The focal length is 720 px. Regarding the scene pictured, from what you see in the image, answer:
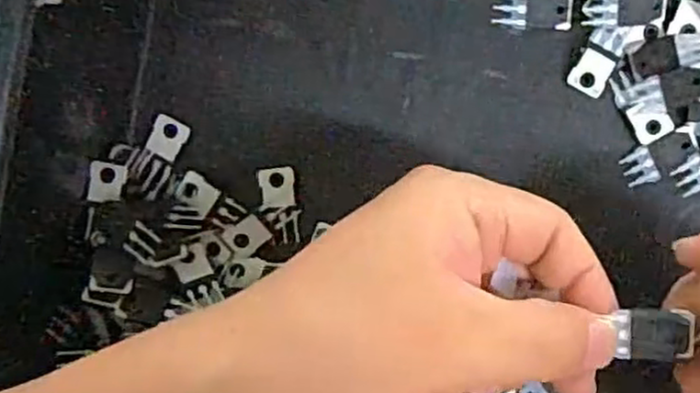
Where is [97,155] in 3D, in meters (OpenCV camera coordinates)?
(-0.104, -0.016, 0.325)

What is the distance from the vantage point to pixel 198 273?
324 mm

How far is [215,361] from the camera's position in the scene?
20.6 centimetres

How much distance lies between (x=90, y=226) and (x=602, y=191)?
219 millimetres

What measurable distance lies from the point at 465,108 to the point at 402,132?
0.096 ft

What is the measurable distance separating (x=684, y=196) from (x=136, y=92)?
0.242 m

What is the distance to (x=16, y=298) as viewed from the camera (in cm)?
29.2

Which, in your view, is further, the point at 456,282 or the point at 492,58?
the point at 492,58

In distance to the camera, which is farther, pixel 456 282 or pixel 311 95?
pixel 311 95

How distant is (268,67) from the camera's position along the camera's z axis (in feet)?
1.095

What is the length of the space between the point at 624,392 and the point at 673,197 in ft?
0.291

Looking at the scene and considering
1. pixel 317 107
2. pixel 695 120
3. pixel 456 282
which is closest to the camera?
pixel 456 282

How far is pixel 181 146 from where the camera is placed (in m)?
0.332

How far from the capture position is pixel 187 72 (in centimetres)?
33.7

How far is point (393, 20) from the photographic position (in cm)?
32.3

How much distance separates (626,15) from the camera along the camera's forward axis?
293mm

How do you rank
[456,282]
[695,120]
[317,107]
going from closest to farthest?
1. [456,282]
2. [695,120]
3. [317,107]

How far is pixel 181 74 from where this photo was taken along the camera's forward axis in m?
0.337

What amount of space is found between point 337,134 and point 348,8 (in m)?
0.055

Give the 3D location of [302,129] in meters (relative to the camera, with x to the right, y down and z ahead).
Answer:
(-0.020, -0.029, 0.329)

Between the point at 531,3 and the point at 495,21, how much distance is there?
0.055ft

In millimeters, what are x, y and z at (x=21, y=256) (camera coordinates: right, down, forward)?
(-123, 24, 293)

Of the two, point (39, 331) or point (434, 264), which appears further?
point (39, 331)
